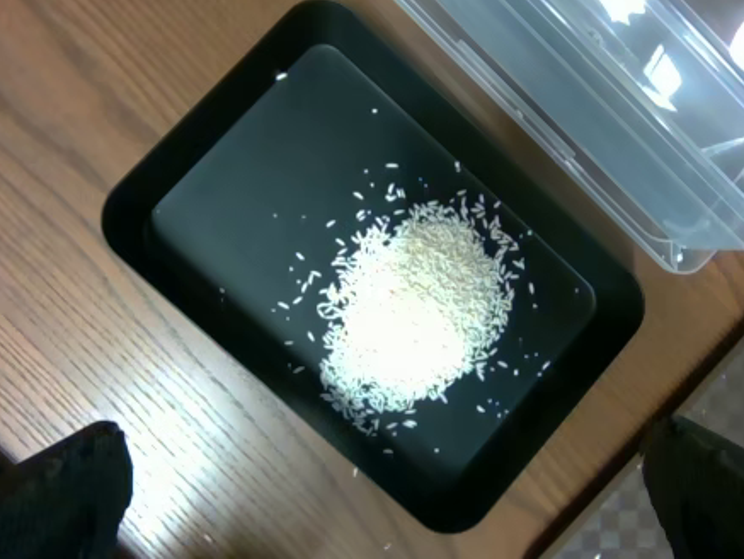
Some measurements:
Question: I'm wondering whether the black tray is less wide than 9cm.
Answer: no

Question: I need the length of the black tray. Answer in centimetres.
Answer: 28.7cm

Question: Estimate how far from the lens the black tray is. Answer in centimetres.
Answer: 34.8cm

